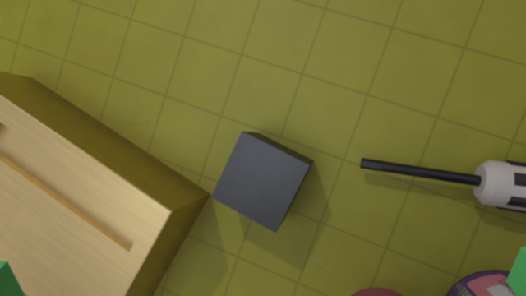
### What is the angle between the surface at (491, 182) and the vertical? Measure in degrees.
45

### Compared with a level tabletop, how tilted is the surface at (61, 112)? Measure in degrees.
90

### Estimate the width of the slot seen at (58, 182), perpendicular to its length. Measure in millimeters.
16

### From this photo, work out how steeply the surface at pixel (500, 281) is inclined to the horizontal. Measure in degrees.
90

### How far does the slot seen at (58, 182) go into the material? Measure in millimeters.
4

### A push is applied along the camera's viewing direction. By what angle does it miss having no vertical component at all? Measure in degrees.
78

